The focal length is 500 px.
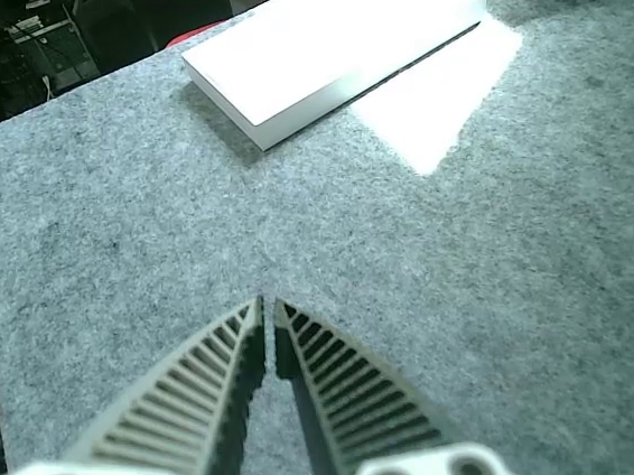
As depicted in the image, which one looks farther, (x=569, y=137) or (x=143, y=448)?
(x=569, y=137)

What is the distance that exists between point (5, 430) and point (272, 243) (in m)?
0.149

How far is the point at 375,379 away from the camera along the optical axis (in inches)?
3.97

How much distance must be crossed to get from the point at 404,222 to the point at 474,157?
0.192ft

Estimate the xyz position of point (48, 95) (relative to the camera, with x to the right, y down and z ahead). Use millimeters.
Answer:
(-716, -378, 1332)

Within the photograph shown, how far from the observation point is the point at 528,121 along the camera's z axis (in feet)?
0.961

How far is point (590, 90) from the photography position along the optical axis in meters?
0.301

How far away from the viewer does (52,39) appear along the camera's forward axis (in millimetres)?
1254

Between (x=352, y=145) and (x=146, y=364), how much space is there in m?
0.166

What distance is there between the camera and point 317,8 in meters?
0.354

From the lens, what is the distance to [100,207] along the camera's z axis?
300mm

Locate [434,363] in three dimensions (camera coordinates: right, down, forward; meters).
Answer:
(0.050, 0.054, 0.219)

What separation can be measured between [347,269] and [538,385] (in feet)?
0.316

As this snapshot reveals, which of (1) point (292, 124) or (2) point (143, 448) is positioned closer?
(2) point (143, 448)

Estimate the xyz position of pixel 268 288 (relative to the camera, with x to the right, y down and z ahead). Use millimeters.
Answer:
(-24, 25, 252)

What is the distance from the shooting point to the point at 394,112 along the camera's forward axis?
31.2 cm

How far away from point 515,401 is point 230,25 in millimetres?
333

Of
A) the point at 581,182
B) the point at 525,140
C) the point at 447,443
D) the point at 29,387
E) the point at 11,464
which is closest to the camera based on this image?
the point at 447,443

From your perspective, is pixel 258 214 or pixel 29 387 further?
pixel 258 214

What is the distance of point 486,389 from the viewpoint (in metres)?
0.210

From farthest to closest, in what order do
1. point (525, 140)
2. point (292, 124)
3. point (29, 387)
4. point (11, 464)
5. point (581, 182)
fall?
1. point (292, 124)
2. point (525, 140)
3. point (581, 182)
4. point (29, 387)
5. point (11, 464)

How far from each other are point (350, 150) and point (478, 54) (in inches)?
4.56

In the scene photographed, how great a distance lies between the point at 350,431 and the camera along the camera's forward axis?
0.088 metres
